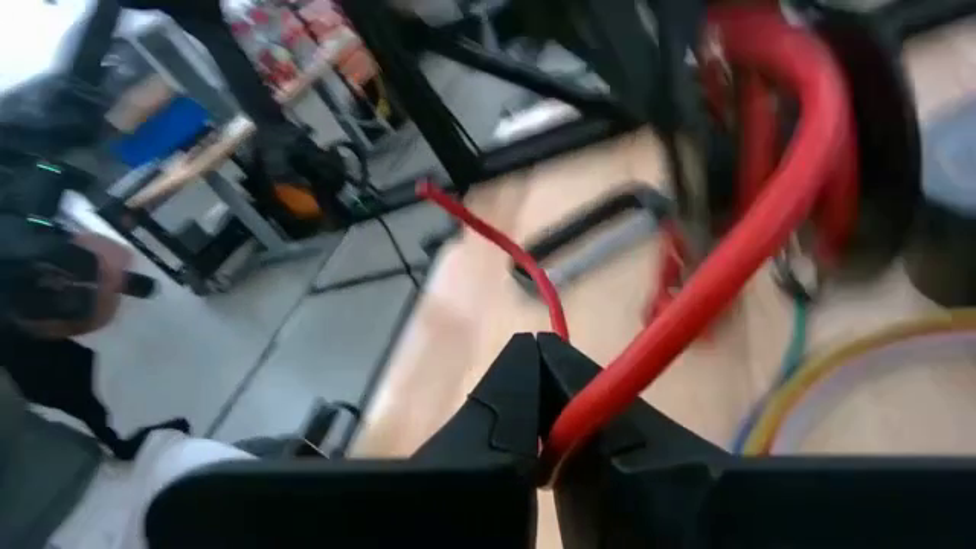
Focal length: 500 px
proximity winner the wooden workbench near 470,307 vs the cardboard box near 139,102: wooden workbench
